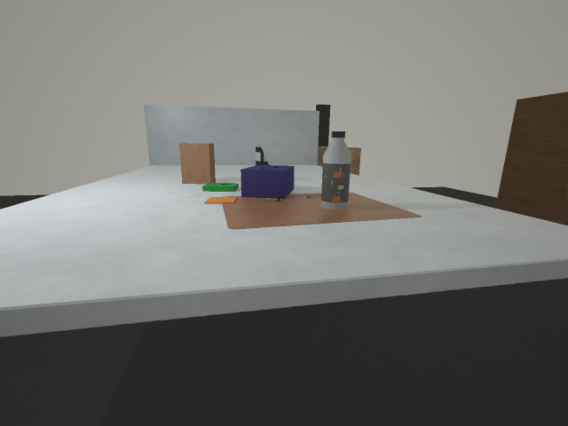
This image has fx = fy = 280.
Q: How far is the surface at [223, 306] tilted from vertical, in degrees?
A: 0
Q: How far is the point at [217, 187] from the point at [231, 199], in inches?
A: 5.9
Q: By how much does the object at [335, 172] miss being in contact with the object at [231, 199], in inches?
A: 8.2
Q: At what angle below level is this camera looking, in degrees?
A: 14
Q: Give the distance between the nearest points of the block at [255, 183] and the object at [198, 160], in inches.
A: 7.3
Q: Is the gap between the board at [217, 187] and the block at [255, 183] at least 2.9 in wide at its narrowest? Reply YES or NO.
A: NO
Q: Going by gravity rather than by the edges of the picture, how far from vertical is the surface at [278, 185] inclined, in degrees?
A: 0
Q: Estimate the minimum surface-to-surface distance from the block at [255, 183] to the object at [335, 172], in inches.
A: 4.4
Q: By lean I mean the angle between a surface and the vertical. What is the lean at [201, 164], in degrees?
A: 0
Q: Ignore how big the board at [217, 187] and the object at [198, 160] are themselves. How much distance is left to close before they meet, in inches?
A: 2.8
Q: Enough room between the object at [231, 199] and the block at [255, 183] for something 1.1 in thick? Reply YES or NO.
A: NO
